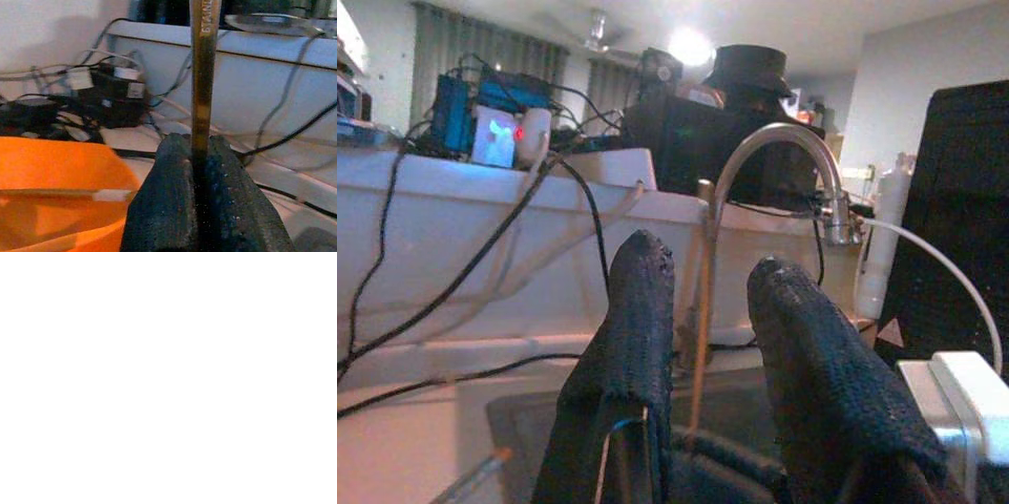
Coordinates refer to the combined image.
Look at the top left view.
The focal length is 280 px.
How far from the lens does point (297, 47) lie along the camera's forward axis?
0.399 m

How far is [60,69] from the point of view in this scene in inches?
28.14

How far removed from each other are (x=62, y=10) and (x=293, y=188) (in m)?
0.643

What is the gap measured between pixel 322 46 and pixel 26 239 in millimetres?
422

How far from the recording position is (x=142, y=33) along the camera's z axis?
0.667 meters

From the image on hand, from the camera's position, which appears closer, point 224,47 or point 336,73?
point 336,73

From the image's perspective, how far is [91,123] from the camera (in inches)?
21.38

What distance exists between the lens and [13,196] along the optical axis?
0.926 feet

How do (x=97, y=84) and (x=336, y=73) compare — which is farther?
(x=97, y=84)

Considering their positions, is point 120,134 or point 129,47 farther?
point 129,47

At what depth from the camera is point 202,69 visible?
0.241ft

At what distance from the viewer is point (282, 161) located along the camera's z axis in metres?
0.439

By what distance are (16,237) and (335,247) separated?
0.339m

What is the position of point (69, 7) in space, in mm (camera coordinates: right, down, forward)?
(-245, -293, 685)

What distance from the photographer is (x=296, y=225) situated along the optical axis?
351 millimetres

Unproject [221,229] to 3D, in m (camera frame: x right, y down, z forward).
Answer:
(0.012, 0.023, 0.061)

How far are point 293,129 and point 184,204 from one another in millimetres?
394
